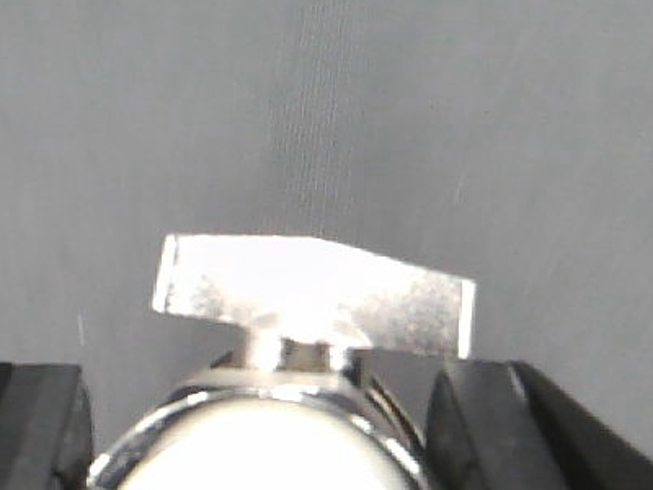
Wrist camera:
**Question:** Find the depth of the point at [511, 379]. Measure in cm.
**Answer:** 11.1 centimeters.

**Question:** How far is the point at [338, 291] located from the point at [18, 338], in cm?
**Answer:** 24.7 centimeters.

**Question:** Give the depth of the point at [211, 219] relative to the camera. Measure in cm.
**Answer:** 36.4 centimeters.

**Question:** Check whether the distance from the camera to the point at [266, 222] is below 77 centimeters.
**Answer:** Yes.

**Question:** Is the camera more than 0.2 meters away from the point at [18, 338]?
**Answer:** Yes.

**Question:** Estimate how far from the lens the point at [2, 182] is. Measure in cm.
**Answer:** 36.3 centimeters.

